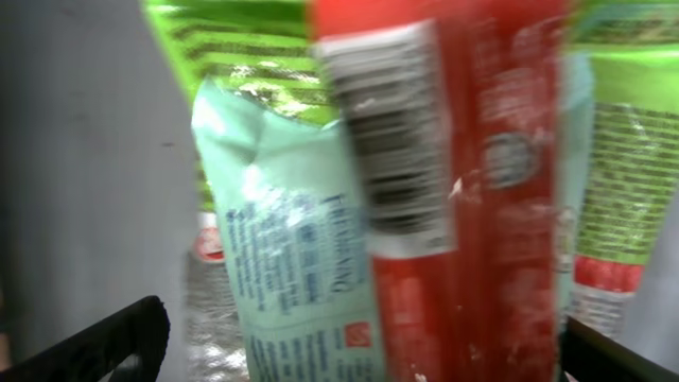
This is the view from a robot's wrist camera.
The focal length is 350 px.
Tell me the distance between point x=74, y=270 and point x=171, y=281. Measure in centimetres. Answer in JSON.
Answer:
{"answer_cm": 3.9}
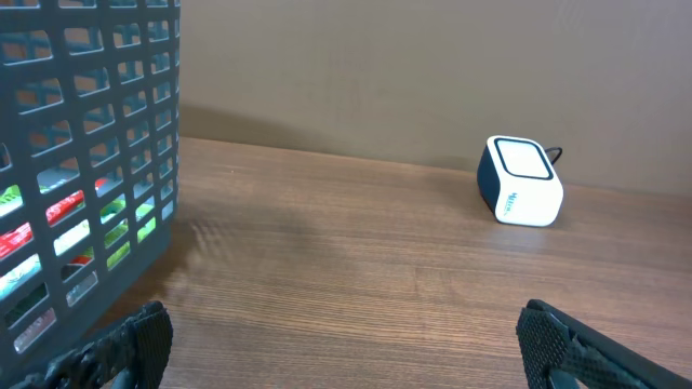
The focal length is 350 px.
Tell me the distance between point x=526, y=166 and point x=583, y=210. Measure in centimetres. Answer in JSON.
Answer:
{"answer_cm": 15.0}
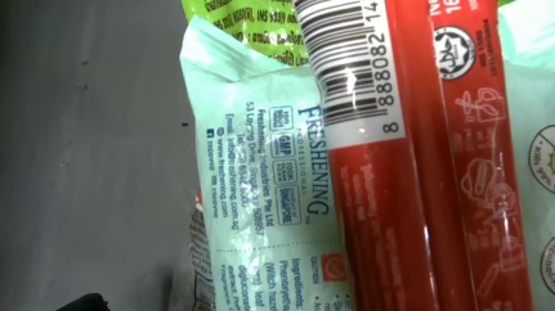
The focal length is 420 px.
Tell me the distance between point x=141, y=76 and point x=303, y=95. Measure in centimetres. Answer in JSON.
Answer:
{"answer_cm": 7.3}
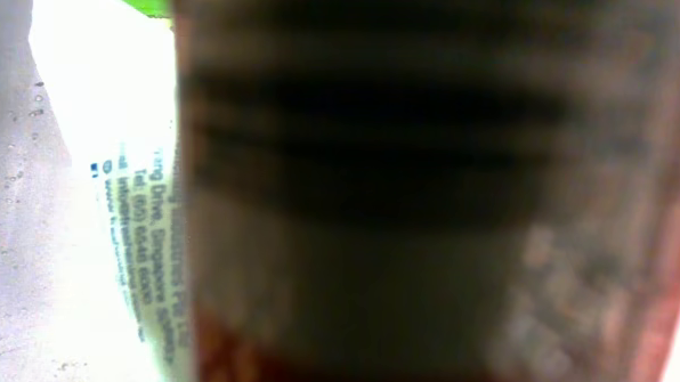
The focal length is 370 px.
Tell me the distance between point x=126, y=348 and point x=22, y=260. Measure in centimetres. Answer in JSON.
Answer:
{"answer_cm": 3.5}
